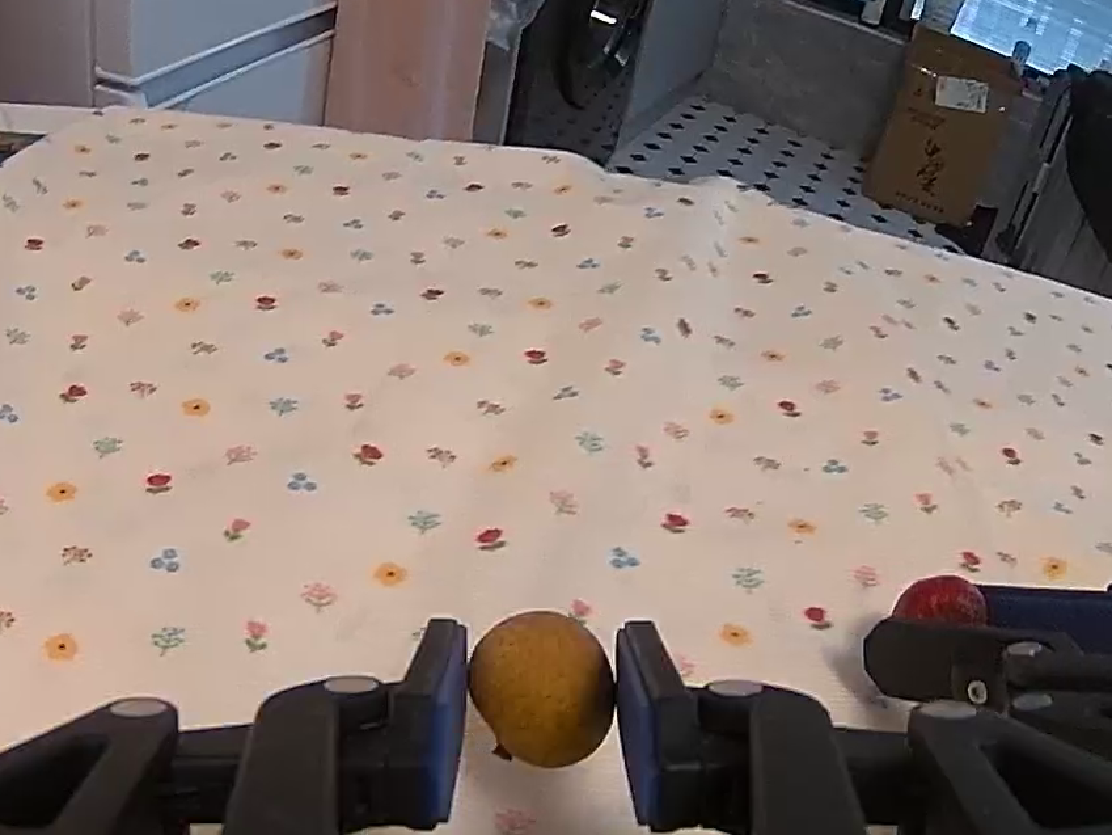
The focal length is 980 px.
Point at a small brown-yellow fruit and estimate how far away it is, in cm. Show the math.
Location: (541, 688)
Endpoints: (540, 611), (540, 768)
Span in the image = 768 − 611 = 157 px
Physical span ≈ 2.5 cm
Distance from the camera = focal length × physical span ÷ span in the image = 980 × 2.5 ÷ 157 = 15.6 cm
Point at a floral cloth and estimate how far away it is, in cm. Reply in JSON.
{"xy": [322, 378], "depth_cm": 27.8}
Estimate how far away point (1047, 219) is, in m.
1.110
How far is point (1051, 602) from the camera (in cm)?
19.7
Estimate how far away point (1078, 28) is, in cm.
224.0
